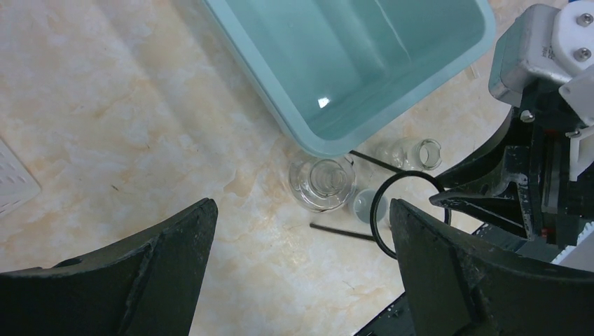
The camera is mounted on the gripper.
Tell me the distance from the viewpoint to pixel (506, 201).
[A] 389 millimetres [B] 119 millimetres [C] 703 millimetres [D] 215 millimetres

[D] 215 millimetres

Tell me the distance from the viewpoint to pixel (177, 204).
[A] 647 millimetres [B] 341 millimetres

[B] 341 millimetres

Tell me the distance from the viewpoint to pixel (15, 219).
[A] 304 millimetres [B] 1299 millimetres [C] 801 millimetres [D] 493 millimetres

[A] 304 millimetres

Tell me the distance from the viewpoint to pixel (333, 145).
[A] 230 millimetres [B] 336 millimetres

[A] 230 millimetres

